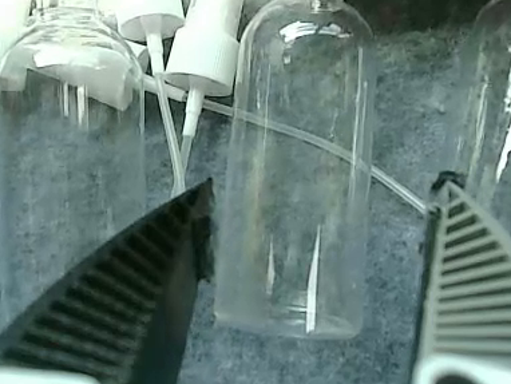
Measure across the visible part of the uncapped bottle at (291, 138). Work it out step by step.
Actual size ≈ 4.7 cm
Endpoints: (230, 135), (372, 142)
Size in pixels = √((372 - 230)² + (142 - 135)²) = 142 px
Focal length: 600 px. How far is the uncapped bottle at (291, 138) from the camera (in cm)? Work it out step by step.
Depth = focal length × actual size / size in pixels = 600 × 4.7 / 142 = 19.9 cm
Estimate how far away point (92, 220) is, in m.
0.207
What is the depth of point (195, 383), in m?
0.192
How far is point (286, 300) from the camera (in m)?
0.192
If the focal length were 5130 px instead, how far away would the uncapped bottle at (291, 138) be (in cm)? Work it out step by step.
Depth = focal length × actual size / size in pixels = 5130 × 4.7 / 142 = 169.8 cm
